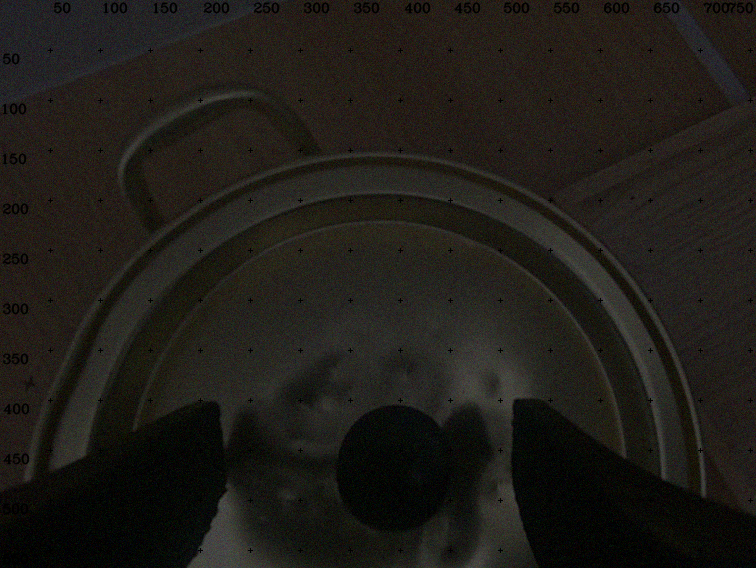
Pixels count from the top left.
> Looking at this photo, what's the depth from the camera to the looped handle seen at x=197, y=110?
0.130 metres, roughly.
